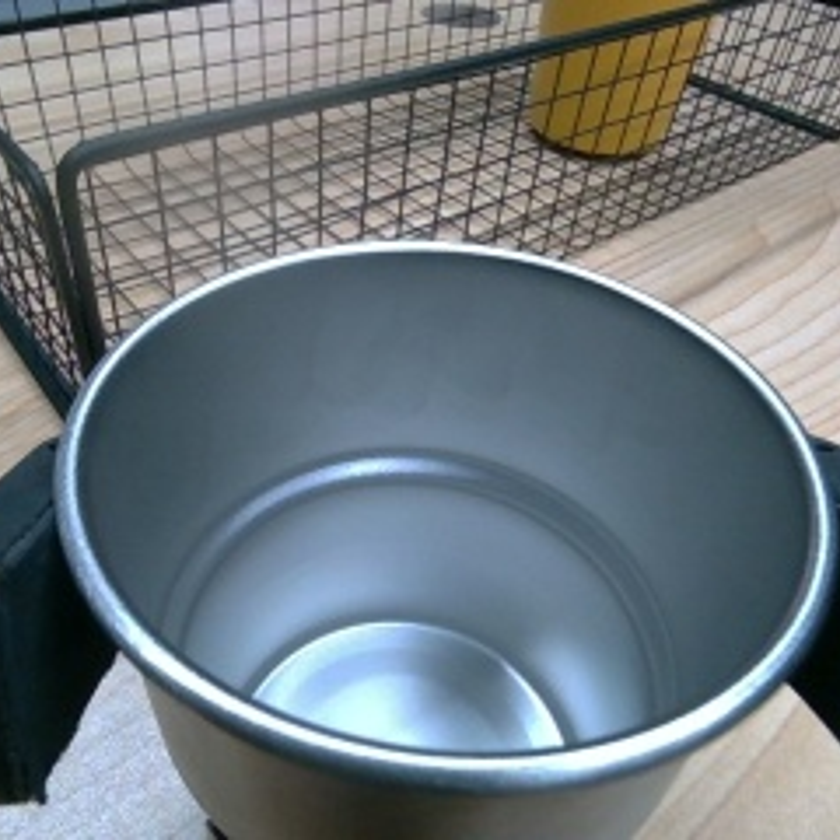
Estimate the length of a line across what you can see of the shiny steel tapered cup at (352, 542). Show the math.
True size: about 6.5 cm
Edge pixels: (64, 542), (831, 542)
Size in pixels = 831 - 64 = 767 px
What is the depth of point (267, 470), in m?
0.103
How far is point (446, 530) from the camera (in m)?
0.113
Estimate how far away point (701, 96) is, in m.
0.384
